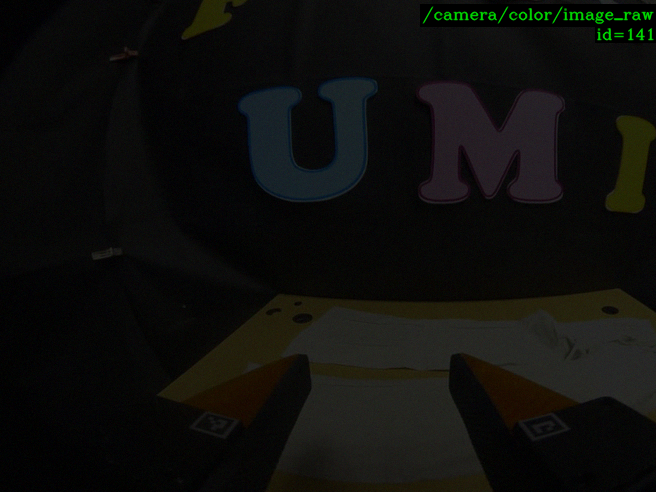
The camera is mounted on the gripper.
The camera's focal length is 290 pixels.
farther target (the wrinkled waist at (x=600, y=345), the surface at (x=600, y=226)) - The surface at (x=600, y=226)
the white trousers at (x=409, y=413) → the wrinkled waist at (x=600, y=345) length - 16.9 inches
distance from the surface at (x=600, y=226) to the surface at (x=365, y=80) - 27.7 inches
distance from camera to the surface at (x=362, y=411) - 14.9 inches
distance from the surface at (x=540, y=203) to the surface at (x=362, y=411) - 23.7 inches
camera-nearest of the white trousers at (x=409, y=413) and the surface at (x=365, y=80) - The white trousers at (x=409, y=413)
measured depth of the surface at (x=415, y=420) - 13.4 inches
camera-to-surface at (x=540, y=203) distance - 19.8 inches
